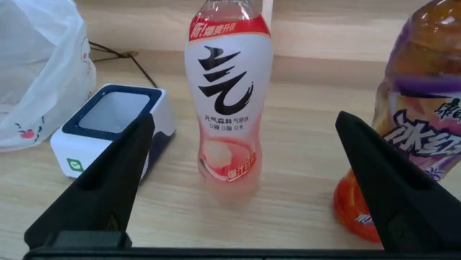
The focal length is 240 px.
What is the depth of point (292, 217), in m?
0.235
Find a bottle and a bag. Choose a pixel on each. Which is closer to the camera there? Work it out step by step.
Bottle: at (229, 51), depth ~ 14.5 cm
Bag: at (47, 67), depth ~ 30.9 cm
Comparison: 14.5 < 30.9
Answer: bottle
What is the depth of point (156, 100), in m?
0.290
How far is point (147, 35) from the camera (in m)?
0.590
